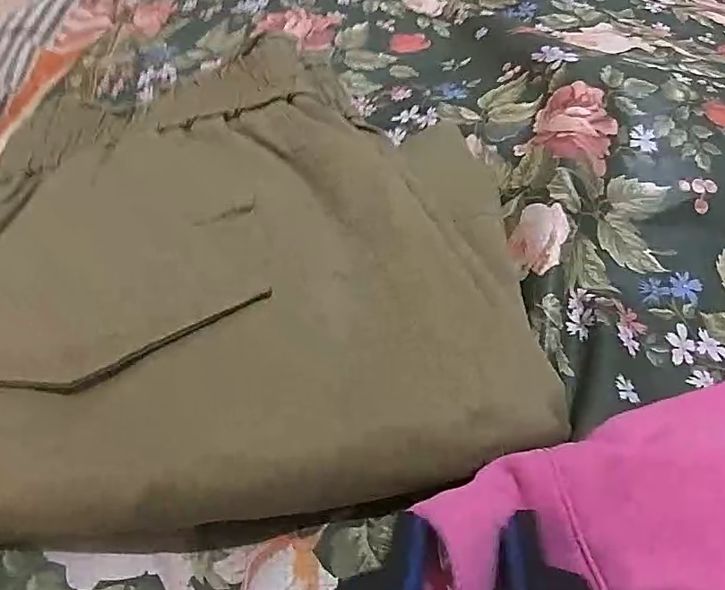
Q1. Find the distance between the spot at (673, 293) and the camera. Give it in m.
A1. Approx. 0.194 meters.

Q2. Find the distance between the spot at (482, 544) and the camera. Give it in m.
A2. Approx. 0.096 meters.

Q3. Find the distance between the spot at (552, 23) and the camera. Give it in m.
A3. Approx. 0.346 meters.

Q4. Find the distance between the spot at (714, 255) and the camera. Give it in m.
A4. Approx. 0.207 meters.

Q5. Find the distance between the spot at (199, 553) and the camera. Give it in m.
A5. Approx. 0.135 meters.

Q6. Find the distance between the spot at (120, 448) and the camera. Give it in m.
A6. Approx. 0.124 meters.

